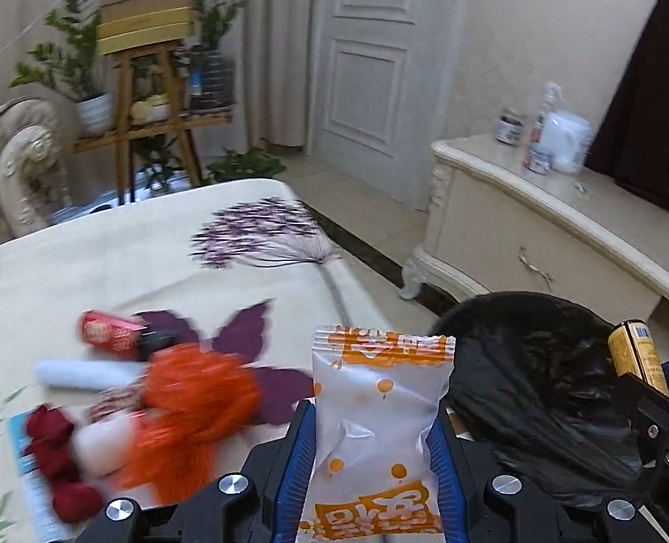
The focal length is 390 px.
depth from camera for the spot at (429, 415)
10.7 centimetres.
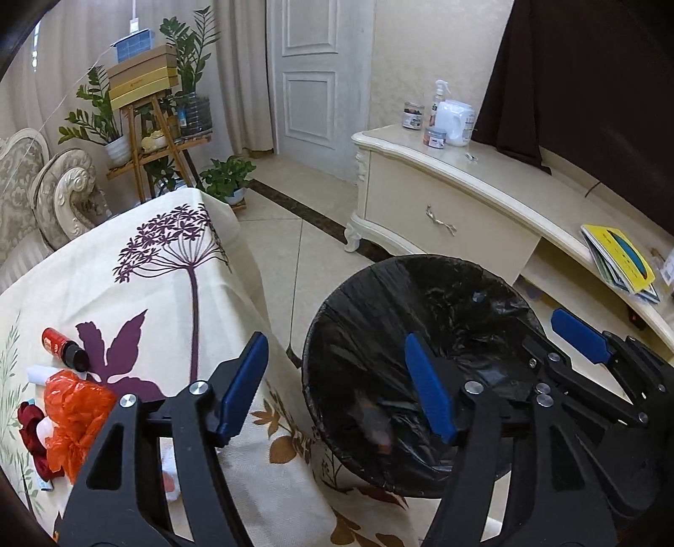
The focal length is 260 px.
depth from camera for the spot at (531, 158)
74.0 centimetres.
